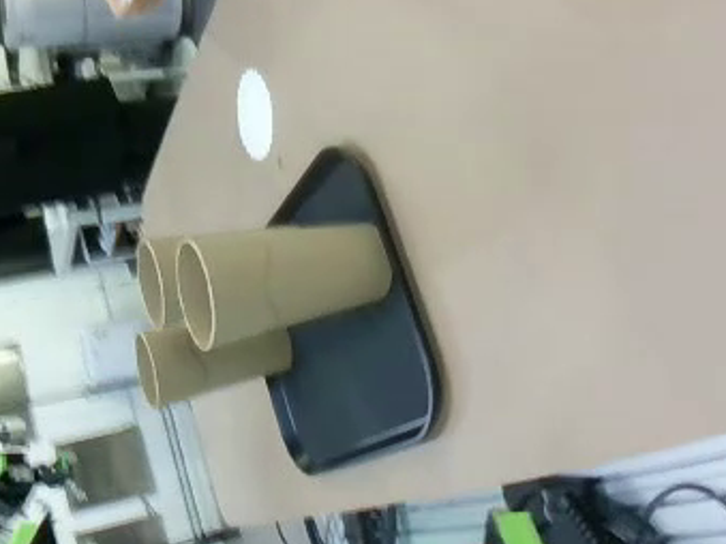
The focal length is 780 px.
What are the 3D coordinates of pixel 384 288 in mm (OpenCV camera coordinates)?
(18, 13, 626)

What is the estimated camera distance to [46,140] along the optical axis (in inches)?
90.91

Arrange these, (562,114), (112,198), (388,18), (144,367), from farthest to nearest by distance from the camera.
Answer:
1. (112,198)
2. (144,367)
3. (388,18)
4. (562,114)

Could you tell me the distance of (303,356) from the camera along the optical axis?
0.797 metres

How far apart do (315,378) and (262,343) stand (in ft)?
0.229

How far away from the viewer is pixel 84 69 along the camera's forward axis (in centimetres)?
340.4

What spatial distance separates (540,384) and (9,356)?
404.5 cm

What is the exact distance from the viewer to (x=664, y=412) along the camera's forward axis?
0.403 m

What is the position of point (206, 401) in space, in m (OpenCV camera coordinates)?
(-0.238, 0.198, 1.160)

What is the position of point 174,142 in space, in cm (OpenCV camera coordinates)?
(-26.9, -18.9, 108.9)

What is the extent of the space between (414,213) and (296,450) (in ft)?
1.211

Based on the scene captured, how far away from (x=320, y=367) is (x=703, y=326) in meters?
0.455

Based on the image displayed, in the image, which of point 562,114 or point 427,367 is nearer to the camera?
point 562,114

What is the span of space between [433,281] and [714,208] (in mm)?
258

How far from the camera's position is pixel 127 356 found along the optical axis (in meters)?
4.216

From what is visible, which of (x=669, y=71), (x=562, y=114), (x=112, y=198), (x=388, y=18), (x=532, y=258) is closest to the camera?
(x=669, y=71)

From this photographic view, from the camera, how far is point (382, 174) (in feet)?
2.035

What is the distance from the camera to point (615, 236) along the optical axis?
16.42 inches

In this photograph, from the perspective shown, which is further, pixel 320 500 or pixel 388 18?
pixel 320 500

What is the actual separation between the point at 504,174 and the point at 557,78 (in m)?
0.079

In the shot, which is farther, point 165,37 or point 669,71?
point 165,37

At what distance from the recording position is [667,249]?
38.8cm

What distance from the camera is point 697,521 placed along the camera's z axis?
55.9 cm
